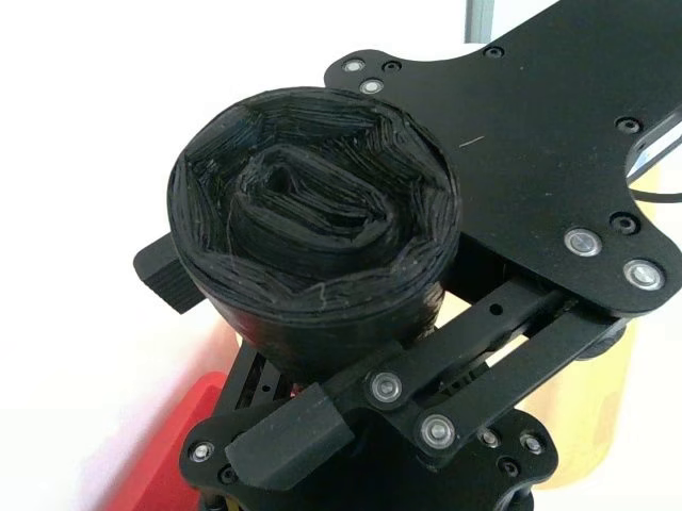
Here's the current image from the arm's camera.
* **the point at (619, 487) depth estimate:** 0.27 m
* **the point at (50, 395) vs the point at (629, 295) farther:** the point at (50, 395)
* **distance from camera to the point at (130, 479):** 0.25 m
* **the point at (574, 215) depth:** 0.08 m
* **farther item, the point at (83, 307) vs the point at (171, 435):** the point at (171, 435)
